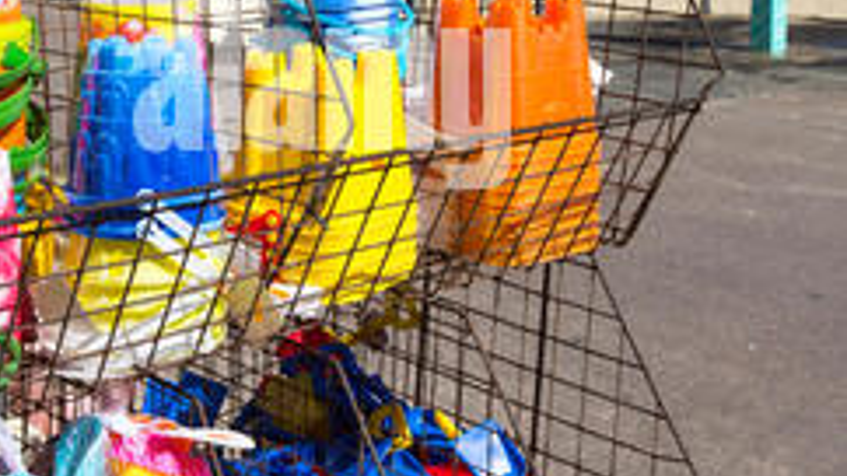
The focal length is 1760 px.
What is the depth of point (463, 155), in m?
1.570
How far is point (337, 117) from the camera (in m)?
1.491
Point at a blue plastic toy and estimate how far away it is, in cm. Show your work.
Position in the image: (141, 127)
Endpoints: (131, 236), (152, 36)
Size in the image = √((152 - 131)² + (236 - 36)²) = 201 px
True size ≈ 16.5 cm
Distance = focal length · true size / size in the image = 1760 · 16.5 / 201 = 144.5 cm
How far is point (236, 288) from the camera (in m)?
1.484
